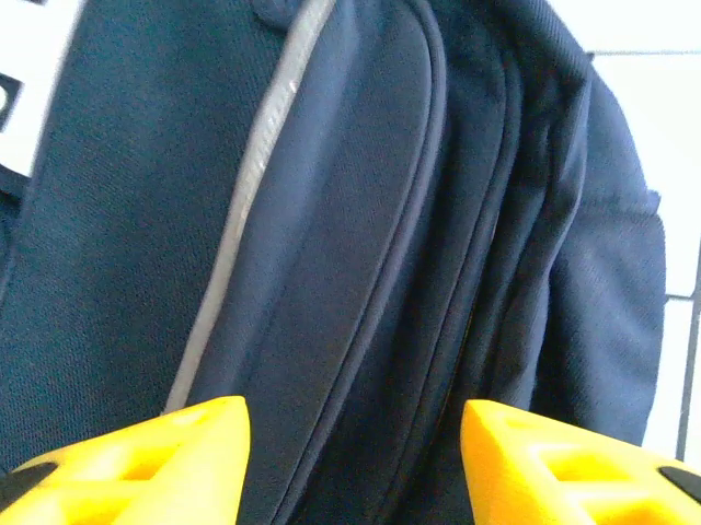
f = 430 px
Prompt: the depth at the piped seams @ (386, 273)? Report lengths in centimeters. Roughly is fine. Don't use digits.
Response: Fourteen centimetres

Prompt: Let me know whether the surface at (80, 271) is farther from the camera than 30 centimetres. Yes or no?
Response: No

Prompt: Work out how far the surface at (622, 25) is from the camera's viewpoint. Report lengths in centimeters. Roughly is fine. Don't use digits.
Response: Eighteen centimetres

Prompt: what is distance of the surface at (41, 238) to the camera
Report lengths in centimeters. Roughly is fine. Don't use digits.
Response: Eighteen centimetres

Prompt: When you look at this picture and think about how far things are from the camera, which would you say is nearer, the surface at (54, 429) or the surface at (508, 42)?
Response: The surface at (508, 42)

Prompt: Taking the surface at (551, 458) as the reference, how far behind it is the surface at (669, 123) in depth? Report lengths in centimeters. Roughly is fine. Don't use digits.
Response: Ten centimetres

Prompt: Measure how far the piped seams @ (386, 273) and the surface at (622, 25) are from each other. Report lengths in centimeters. Roughly is fine. Don't use digits.
Response: Fifteen centimetres

